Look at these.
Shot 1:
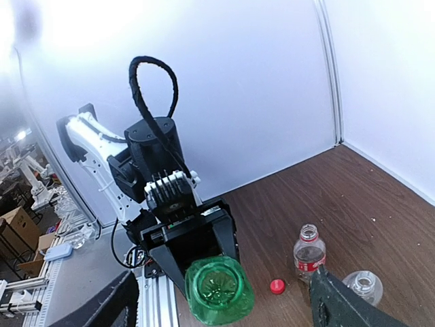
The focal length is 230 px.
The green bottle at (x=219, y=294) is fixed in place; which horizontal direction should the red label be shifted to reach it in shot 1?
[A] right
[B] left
B
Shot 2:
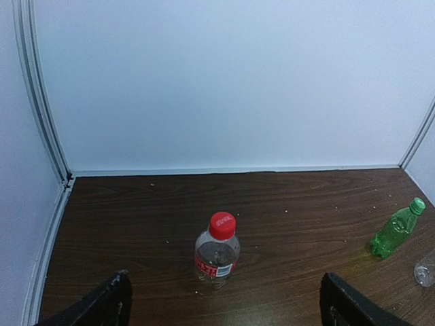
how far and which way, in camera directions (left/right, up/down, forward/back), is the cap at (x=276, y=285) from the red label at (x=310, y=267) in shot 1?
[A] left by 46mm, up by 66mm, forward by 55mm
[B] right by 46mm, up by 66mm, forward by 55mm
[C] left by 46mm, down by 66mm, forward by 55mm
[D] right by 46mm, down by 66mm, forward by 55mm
C
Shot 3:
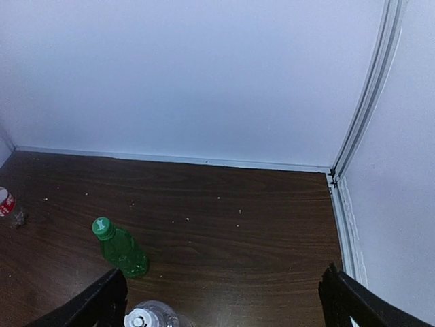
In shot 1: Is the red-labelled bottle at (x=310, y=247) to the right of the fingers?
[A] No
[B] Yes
B
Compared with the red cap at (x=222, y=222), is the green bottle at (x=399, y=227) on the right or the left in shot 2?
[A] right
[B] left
A
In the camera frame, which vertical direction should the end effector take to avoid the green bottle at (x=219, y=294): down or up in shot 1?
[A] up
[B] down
A
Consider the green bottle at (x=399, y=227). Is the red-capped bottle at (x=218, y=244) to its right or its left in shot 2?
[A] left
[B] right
A
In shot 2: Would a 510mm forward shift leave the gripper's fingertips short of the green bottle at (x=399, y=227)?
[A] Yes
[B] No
B
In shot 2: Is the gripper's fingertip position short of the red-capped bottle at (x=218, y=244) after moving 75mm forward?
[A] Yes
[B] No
A
